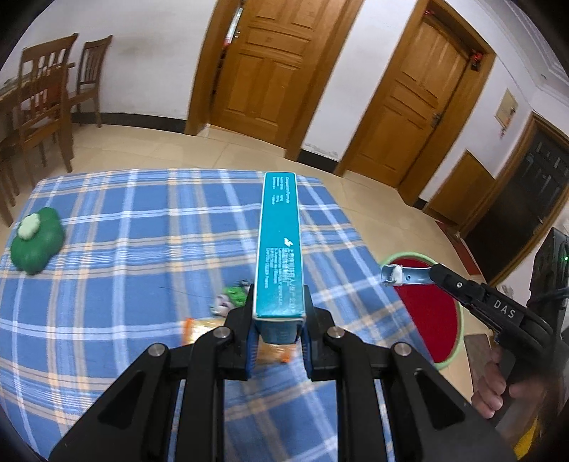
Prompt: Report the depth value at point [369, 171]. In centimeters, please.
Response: It's about 205.7cm away.

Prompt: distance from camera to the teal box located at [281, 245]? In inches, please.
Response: That's 3.7in.

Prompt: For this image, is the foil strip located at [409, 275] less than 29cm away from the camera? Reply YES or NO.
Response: YES.

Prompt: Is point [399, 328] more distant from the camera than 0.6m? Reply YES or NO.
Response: NO.

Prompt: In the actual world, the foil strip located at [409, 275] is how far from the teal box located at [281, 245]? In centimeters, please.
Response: It comes to 16.6cm.

